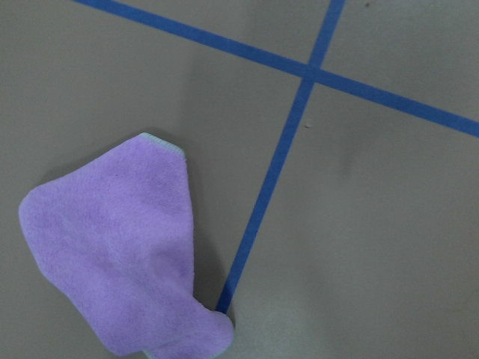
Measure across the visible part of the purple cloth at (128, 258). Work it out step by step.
True size ≈ 12.6 cm
Opposite edges: (50, 280), (192, 241)
Size in the image = √((192 - 50)² + (280 - 241)²) = 147 px
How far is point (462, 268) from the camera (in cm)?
26.0
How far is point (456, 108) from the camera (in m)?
0.244
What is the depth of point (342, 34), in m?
0.248
